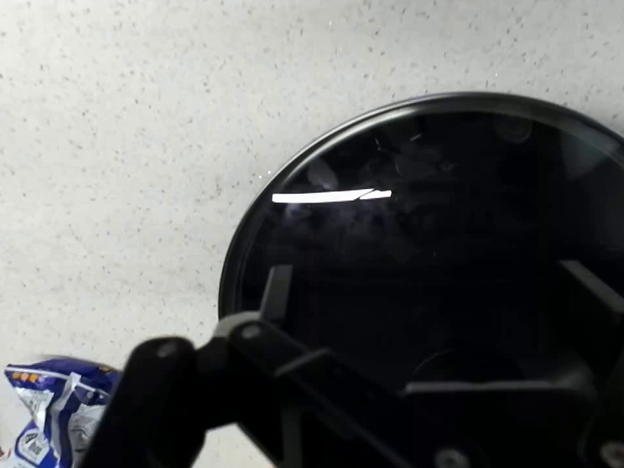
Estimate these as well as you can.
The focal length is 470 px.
<question>i need the depth for the spot at pixel (249, 250)
Tell me briefly.</question>
<answer>Close to 28.4 centimetres.</answer>
<question>Along the viewing direction, how far away is the spot at pixel (25, 382)? Tell me briefly.</question>
<answer>About 37.4 centimetres from the camera.</answer>
<question>Which is at less depth: the spot at pixel (578, 41) or the spot at pixel (98, 158)? Tell me briefly.</question>
<answer>The spot at pixel (578, 41) is closest.</answer>
<question>Find the distance between the spot at pixel (183, 346) and the camera. Tell me briefly.</question>
<answer>Around 10.9 centimetres.</answer>
<question>Let me know whether the spot at pixel (45, 229) is farther from the camera than 15 centimetres. Reply YES or NO.</question>
<answer>YES.</answer>
